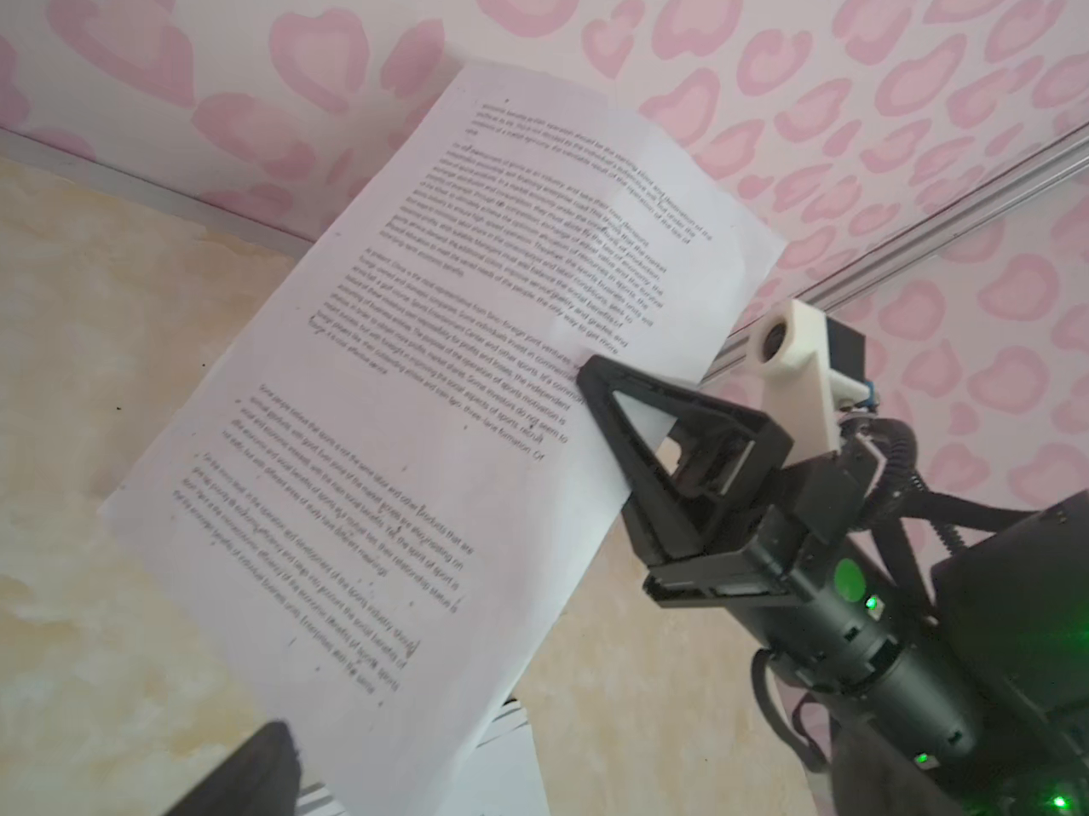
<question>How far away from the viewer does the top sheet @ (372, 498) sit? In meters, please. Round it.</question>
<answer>About 0.23 m.</answer>
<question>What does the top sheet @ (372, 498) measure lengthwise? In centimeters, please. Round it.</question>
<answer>About 29 cm.</answer>
